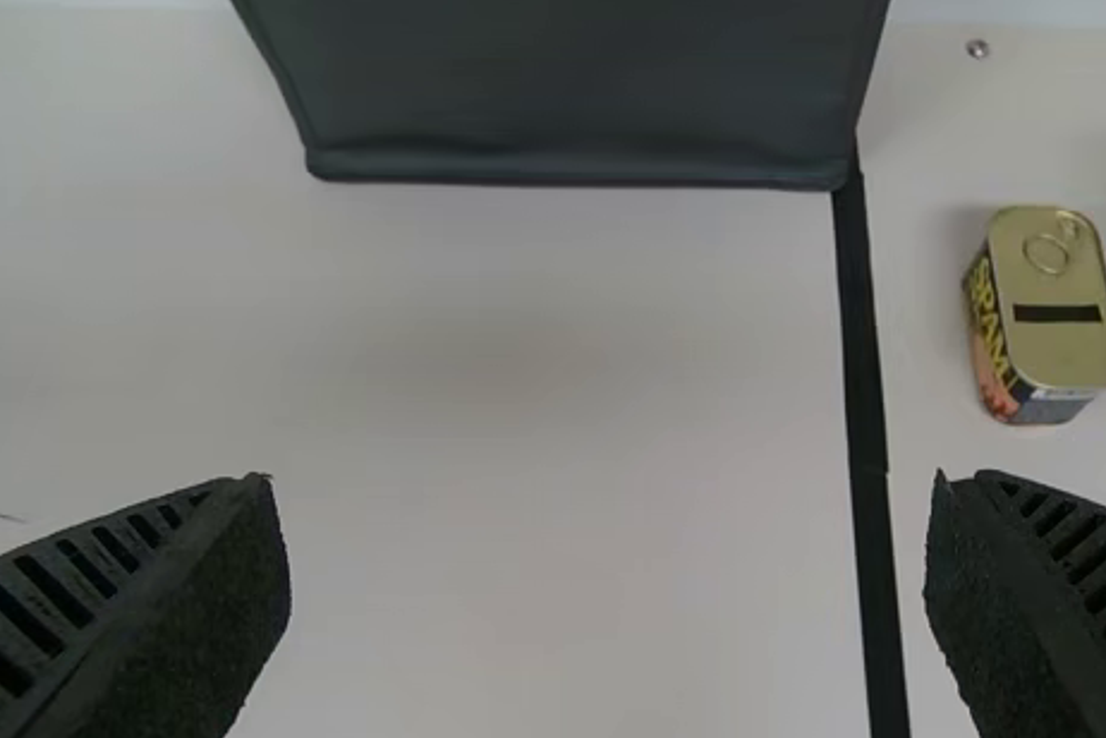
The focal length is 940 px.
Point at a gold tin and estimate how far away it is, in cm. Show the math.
Location: (1047, 343)
Opposite edges: (1014, 209), (1065, 421)
Size in pixels = sqrt((1065 - 1014)^2 + (421 - 209)^2) = 218 px
Physical size: about 10.8 cm
Depth = focal length * physical size / size in pixels = 940 * 10.8 / 218 = 46.6 cm
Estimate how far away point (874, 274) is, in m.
0.502
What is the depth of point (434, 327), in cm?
48.1
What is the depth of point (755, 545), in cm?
44.3
